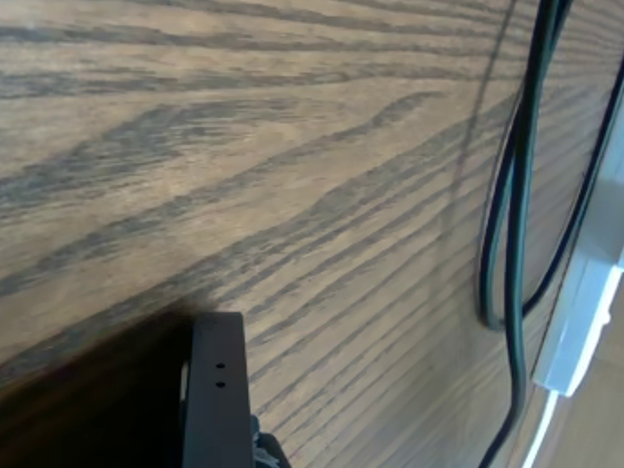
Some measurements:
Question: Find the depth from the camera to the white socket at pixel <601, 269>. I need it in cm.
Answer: Somewhere near 40.0 cm.

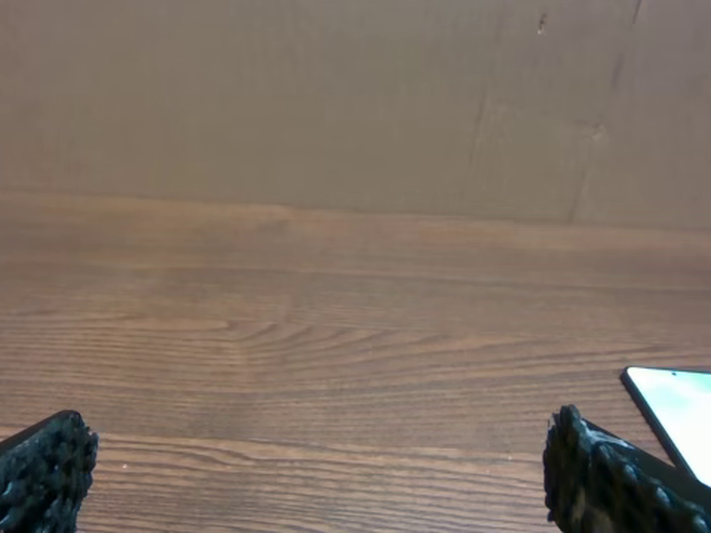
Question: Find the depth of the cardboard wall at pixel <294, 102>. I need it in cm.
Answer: Somewhere near 56.9 cm.

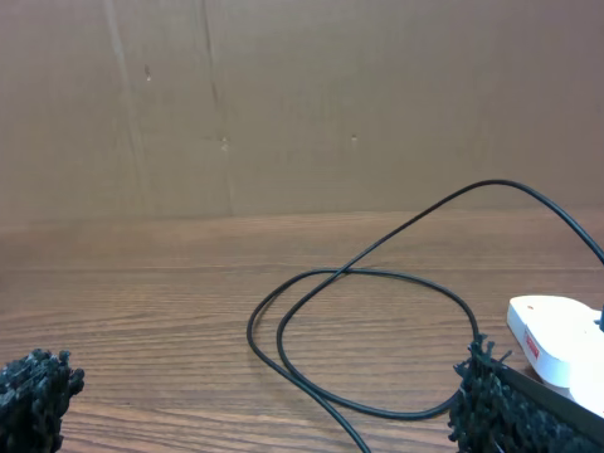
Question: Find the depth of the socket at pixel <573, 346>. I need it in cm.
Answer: Somewhere near 28.9 cm.

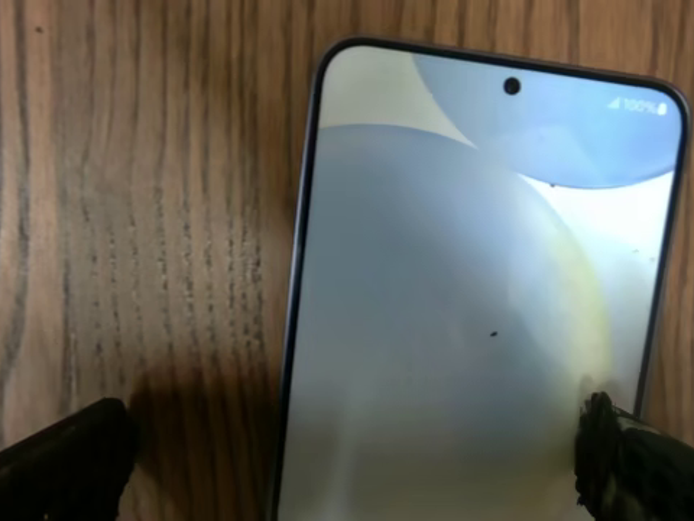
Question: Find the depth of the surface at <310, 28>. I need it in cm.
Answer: Somewhere near 10.0 cm.

